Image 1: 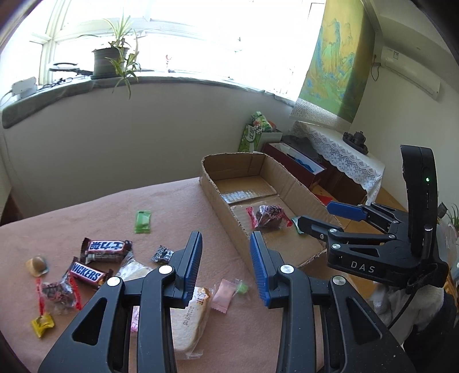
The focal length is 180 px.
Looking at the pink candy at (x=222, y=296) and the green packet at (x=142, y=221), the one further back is the green packet.
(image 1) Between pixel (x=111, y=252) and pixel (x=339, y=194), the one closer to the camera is pixel (x=111, y=252).
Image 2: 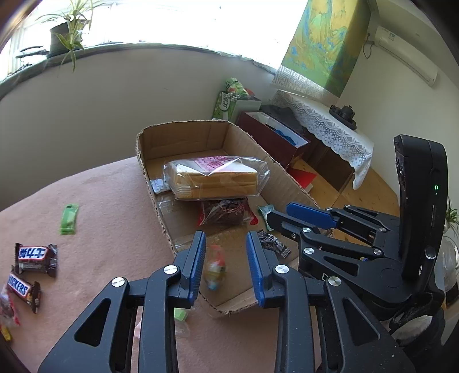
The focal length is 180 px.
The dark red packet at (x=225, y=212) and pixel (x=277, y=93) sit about 104.1 centimeters from each other.
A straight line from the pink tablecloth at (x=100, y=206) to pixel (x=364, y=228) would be 30.2 centimeters long.
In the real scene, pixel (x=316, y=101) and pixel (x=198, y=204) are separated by 158.9 centimeters, point to point.
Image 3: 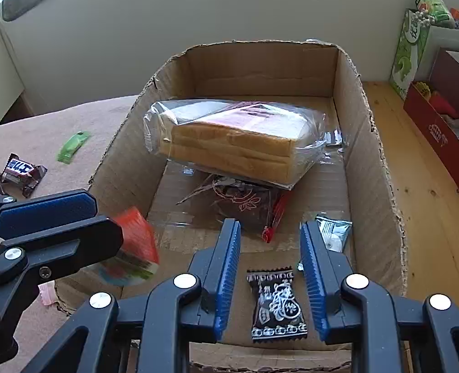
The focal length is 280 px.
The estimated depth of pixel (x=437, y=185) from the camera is 47.3 centimeters.
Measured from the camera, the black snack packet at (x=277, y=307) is 14.9 centimeters away.
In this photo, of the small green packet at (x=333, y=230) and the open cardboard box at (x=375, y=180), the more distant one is the small green packet.
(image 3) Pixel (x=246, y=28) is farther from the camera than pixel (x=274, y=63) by 34.3 centimeters.
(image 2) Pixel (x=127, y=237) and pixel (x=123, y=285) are 13.9 centimeters apart.
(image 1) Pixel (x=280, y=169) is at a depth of 37.5 centimeters.
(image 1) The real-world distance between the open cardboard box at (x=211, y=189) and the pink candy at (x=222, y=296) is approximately 16.4 centimeters.
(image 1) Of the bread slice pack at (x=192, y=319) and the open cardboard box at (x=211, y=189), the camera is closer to the bread slice pack.
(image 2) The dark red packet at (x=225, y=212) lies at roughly 20.7 centimeters from the camera.
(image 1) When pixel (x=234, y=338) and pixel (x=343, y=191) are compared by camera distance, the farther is pixel (x=343, y=191).
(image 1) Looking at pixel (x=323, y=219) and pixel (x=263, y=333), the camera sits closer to pixel (x=263, y=333).
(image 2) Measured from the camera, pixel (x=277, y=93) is 96.1 centimeters away.
